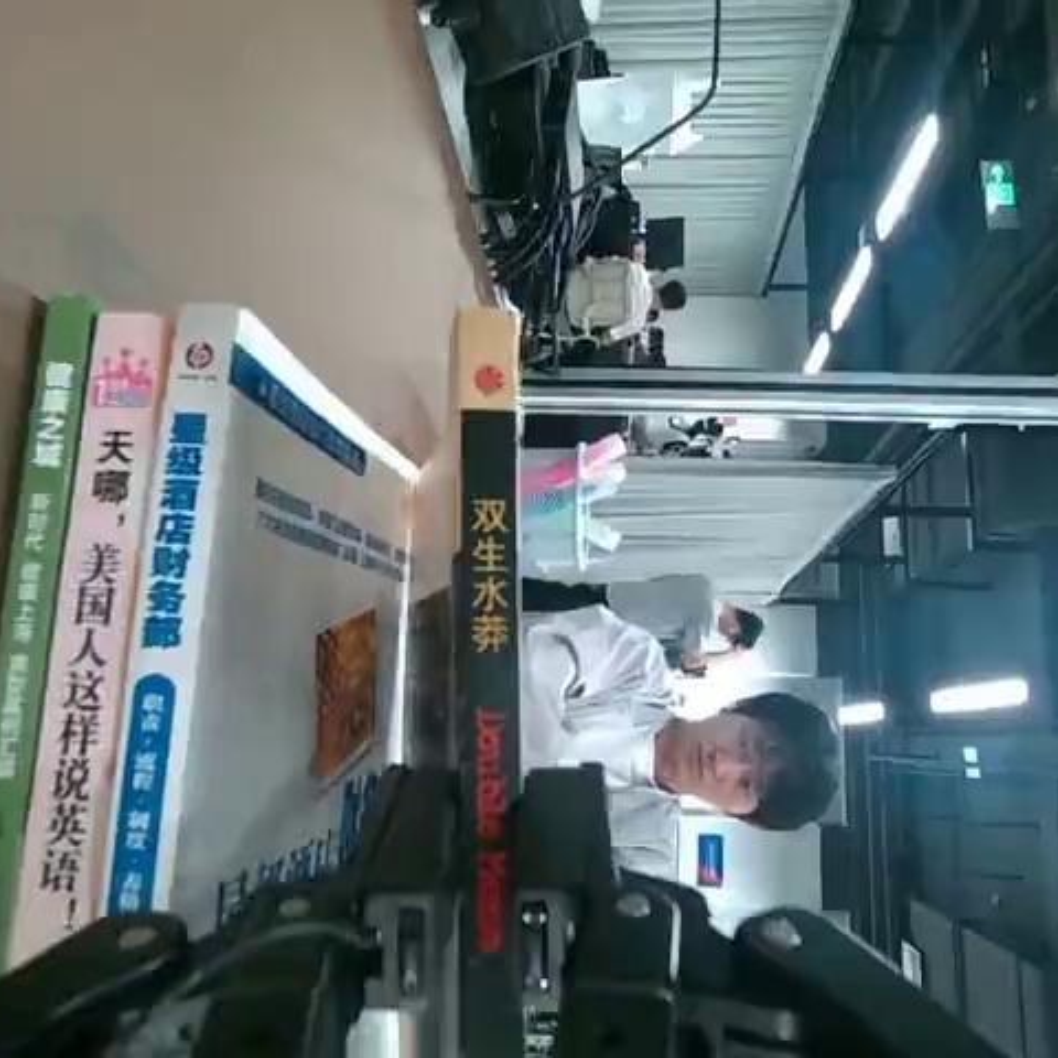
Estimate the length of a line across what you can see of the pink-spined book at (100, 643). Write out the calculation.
Real size ≈ 1.5 cm
Opposite edges: (54, 637), (126, 647)
Size in pixels = √((126 − 54)² + (647 − 637)²) = 73 px
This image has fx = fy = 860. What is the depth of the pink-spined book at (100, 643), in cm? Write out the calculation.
Depth = focal length × real size ÷ size in pixels = 860 × 1.5 ÷ 73 = 17.7 cm
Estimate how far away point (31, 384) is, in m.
0.184
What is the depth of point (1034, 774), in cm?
487.8
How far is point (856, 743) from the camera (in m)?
6.637
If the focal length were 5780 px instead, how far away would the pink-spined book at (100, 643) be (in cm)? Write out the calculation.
Depth = focal length × real size ÷ size in pixels = 5780 × 1.5 ÷ 73 = 118.8 cm
